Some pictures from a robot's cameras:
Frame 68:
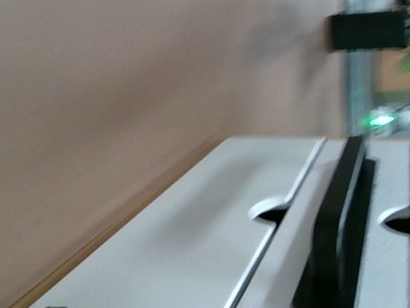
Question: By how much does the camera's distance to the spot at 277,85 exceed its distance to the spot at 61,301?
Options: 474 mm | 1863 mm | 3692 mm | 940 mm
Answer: 474 mm

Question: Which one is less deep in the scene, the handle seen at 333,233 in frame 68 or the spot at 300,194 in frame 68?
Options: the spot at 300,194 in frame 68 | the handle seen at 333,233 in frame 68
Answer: the handle seen at 333,233 in frame 68

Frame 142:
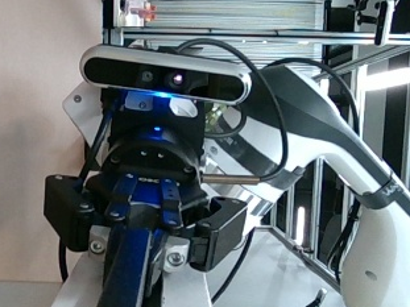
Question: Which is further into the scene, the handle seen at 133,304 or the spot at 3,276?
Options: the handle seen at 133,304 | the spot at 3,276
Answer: the spot at 3,276

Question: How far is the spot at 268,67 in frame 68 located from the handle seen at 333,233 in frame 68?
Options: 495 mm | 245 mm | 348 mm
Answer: 495 mm

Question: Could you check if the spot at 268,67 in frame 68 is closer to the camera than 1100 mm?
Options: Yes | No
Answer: Yes

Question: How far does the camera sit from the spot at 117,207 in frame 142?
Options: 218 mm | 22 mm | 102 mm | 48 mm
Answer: 218 mm

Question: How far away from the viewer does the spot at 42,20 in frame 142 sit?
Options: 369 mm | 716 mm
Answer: 716 mm

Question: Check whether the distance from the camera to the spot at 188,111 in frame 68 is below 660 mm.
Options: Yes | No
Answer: Yes

